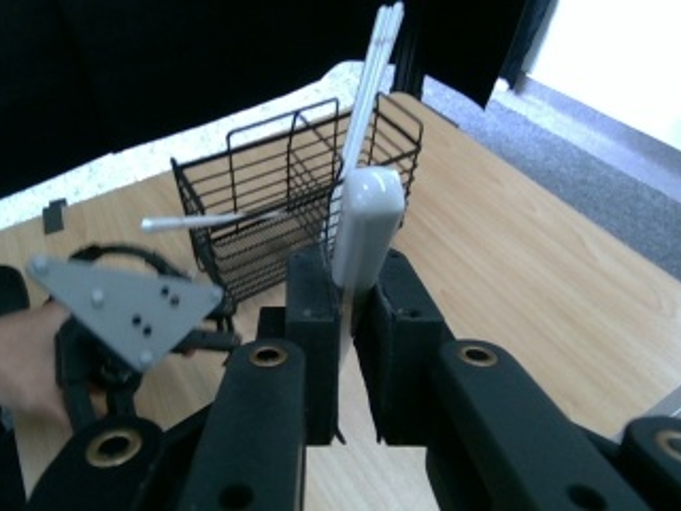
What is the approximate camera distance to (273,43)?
140.2 cm

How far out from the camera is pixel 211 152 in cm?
157.4

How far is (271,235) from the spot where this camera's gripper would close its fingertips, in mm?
393

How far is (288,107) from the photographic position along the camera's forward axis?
5.766 ft

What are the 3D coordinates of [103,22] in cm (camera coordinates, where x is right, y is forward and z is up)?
(-56.2, 104.5, 55.3)

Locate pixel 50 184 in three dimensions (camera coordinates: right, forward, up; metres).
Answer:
(-0.977, 1.471, 0.240)

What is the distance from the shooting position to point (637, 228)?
1.440 metres

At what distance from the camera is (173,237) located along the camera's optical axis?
19.44 inches

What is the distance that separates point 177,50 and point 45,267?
3.935 ft

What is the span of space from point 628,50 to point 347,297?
185.4 centimetres

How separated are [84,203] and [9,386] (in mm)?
325

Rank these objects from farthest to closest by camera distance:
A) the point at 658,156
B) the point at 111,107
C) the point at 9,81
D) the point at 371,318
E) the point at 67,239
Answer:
the point at 658,156 > the point at 111,107 > the point at 9,81 > the point at 67,239 > the point at 371,318

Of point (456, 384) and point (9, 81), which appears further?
point (9, 81)

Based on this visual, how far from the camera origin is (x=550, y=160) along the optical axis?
64.76 inches

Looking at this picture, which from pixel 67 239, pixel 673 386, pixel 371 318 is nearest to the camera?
pixel 371 318

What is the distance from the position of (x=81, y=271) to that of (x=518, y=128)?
1809mm

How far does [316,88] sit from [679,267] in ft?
4.476

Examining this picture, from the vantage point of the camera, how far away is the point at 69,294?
20.2 centimetres

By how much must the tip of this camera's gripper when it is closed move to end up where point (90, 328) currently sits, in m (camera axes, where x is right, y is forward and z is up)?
(-0.129, 0.116, -0.032)

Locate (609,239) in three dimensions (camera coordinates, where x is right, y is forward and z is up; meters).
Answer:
(0.290, 0.525, 0.017)

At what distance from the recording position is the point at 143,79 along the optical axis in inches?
47.19

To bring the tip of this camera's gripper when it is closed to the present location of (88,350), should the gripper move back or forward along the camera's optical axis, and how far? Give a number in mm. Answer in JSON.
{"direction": "forward", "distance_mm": 122}

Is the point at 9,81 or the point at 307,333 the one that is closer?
the point at 307,333

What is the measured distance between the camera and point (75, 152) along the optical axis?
3.989 ft

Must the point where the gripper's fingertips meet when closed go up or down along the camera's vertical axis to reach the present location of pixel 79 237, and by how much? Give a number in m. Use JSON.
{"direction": "up", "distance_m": 0.026}

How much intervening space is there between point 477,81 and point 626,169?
620mm

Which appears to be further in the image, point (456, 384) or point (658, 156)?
point (658, 156)
